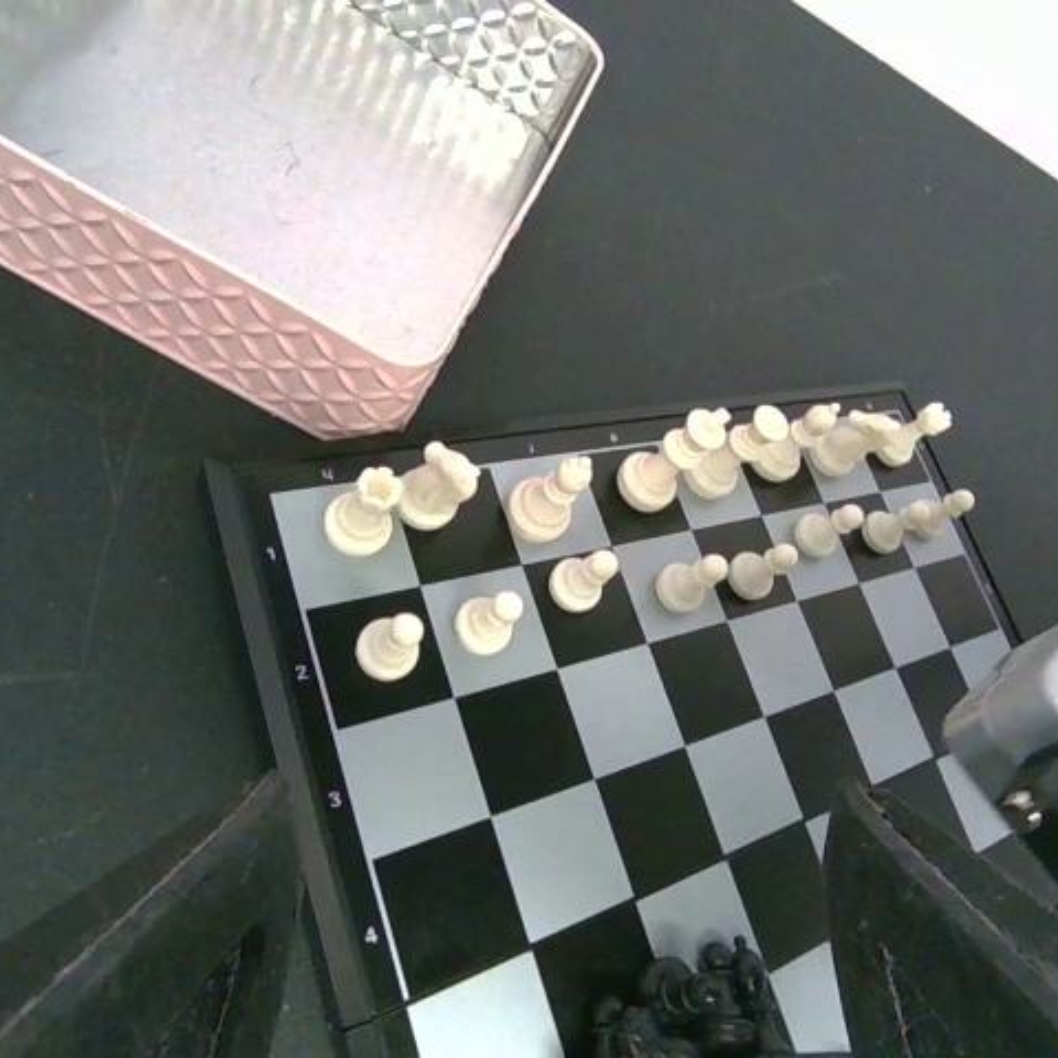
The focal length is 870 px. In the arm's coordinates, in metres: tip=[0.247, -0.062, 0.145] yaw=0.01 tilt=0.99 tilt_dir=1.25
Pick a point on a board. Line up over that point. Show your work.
Board: at (594, 799)
Spot straight below the gripper: (328, 896)
Error right in the picture ≈ 0.067 m
Error up in the picture ≈ 0.027 m
Picture right, in the arm's axes = (cos(yaw), sin(yaw)) = (cos(0.01), sin(0.01)) = (1.000, 0.010)
Picture up, in the arm's axes = (-sin(yaw), cos(yaw)) = (-0.010, 1.000)
Move = error right × picture right + error up × picture up = 0.067 × (1.000, 0.010) + 0.027 × (-0.010, 1.000) = (0.067, 0.028) m
New position = tip + move = (0.247, -0.062) + (0.067, 0.028) = (0.314, -0.034) m
Distance to move = √(0.067² + 0.028²) = 0.073 m
Lined up before moving (within 0.02 m)? 0.073 ≥ 0.02, so no
